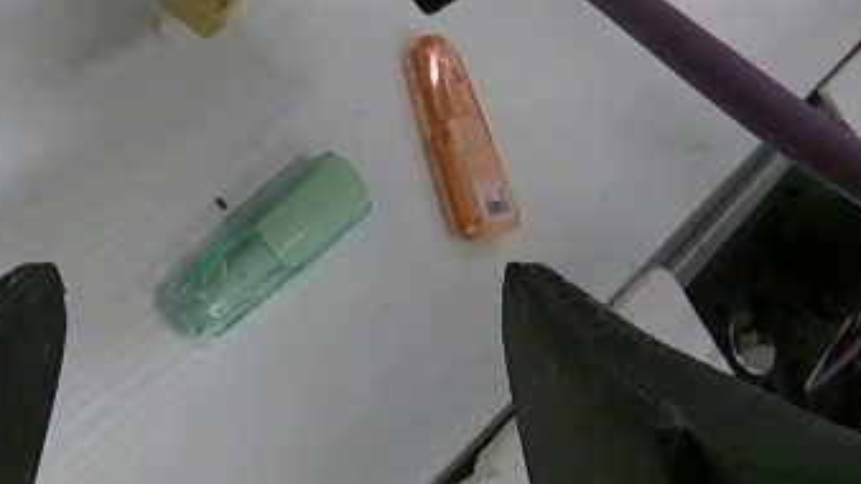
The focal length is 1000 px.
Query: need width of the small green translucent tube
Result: 1 in
